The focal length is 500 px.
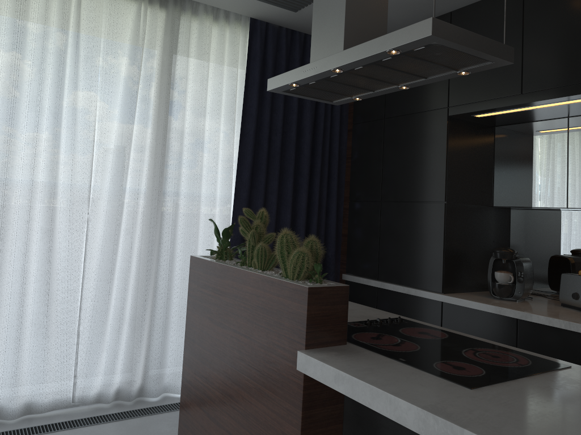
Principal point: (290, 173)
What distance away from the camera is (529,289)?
2.97 m

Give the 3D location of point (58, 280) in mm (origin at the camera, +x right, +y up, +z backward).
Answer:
(-1330, -617, -2877)

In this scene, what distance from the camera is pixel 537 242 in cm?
329

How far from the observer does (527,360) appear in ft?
5.42

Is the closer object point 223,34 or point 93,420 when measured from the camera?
point 93,420

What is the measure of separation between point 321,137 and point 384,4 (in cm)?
160

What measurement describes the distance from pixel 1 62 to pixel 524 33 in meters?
2.89

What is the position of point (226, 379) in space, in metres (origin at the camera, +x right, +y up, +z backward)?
(-0.27, -0.86, -2.09)

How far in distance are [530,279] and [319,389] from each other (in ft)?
6.17

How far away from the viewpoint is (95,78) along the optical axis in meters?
3.00

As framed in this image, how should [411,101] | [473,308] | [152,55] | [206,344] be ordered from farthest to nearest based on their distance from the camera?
[411,101], [152,55], [473,308], [206,344]

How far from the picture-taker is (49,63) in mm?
2894

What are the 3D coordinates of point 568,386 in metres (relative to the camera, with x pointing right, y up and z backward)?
(0.79, -0.61, -1.42)

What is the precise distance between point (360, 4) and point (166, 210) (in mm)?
1803

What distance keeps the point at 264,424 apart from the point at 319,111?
248cm

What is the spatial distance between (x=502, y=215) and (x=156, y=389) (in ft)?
8.32

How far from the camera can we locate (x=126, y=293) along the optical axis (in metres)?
3.05

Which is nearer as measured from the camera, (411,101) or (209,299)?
(209,299)

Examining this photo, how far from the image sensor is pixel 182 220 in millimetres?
3306

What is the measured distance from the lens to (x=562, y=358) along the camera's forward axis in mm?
2435

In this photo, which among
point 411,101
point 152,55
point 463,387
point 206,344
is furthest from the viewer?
point 411,101

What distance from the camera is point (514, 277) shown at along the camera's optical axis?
300 cm

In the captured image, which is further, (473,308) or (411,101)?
(411,101)
